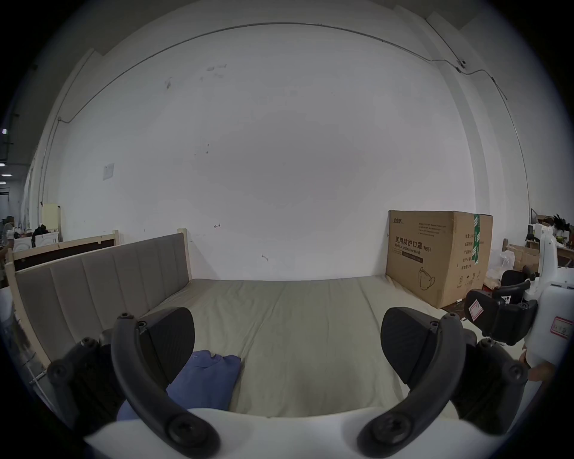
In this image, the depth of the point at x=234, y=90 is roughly 102.0cm.
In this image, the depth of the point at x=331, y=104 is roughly 104.3cm.
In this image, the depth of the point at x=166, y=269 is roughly 83.7cm.
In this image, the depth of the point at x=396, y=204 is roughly 113.1cm.
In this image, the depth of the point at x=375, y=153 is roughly 108.7cm.
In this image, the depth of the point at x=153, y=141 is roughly 104.9cm.
